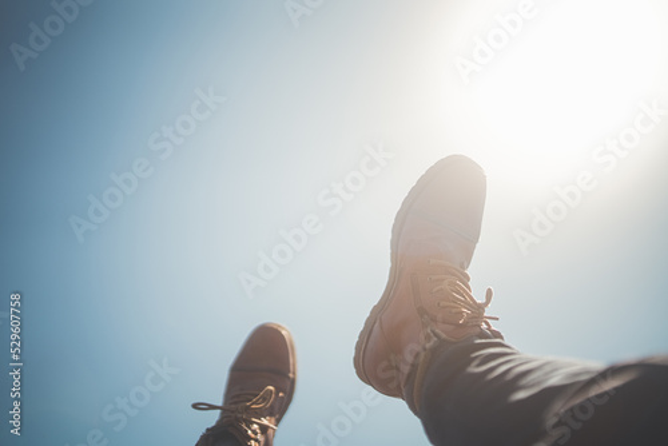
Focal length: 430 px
Prompt: please estimate depth for the boot sole at column 393, row 254
In inches, please.
Response: 19.6 inches

Prompt: Please tell me how long the hiking boot at column 426, row 281 is. In inches, please.
Response: 10.1 inches

Prompt: What's the actual width across the hiking boot at column 426, row 281, in inches?
Response: 4.2 inches

